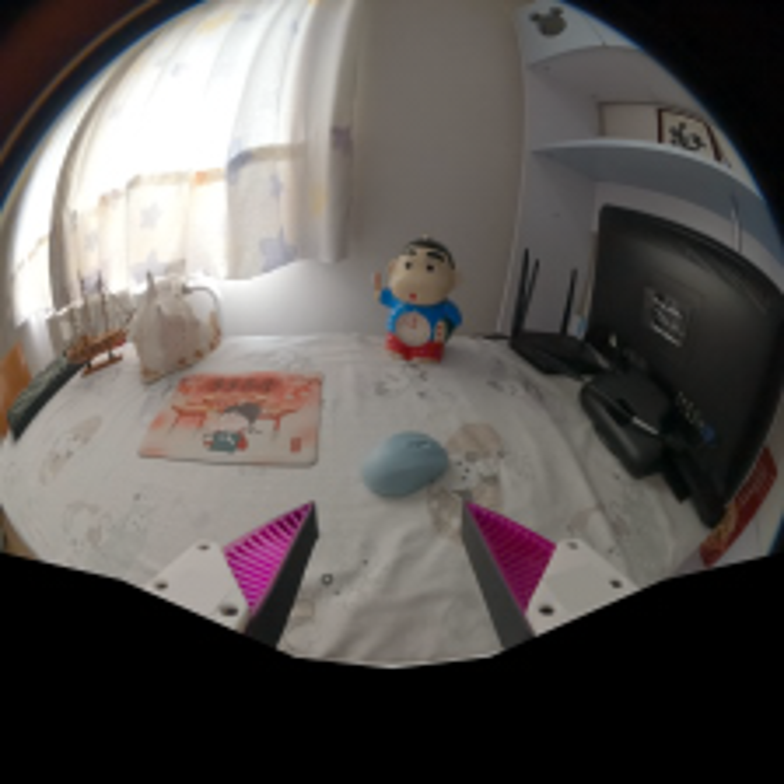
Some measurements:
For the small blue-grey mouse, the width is 79 millimetres.
